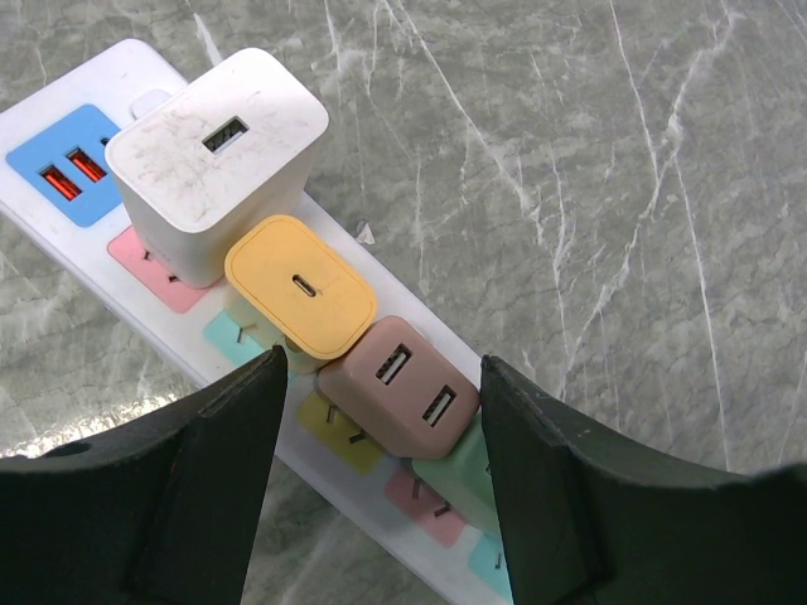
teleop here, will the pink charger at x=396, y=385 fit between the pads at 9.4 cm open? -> yes
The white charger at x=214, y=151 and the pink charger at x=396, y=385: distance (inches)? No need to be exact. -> 3
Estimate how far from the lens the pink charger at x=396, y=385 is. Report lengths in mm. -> 139
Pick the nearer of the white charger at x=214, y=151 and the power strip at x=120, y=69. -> white charger
